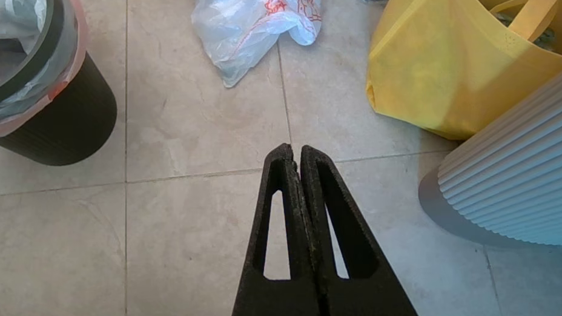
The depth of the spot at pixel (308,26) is 28.1 in.
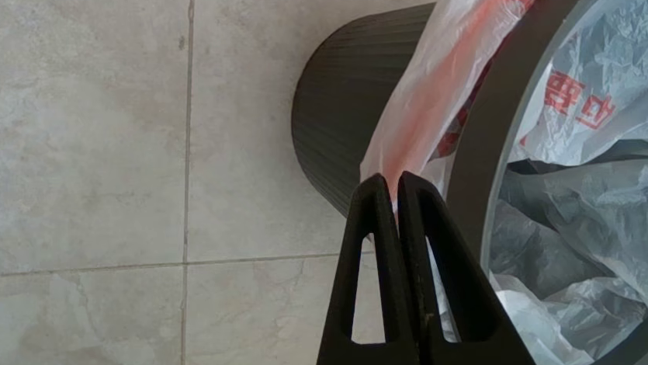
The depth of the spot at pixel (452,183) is 7.8 in.
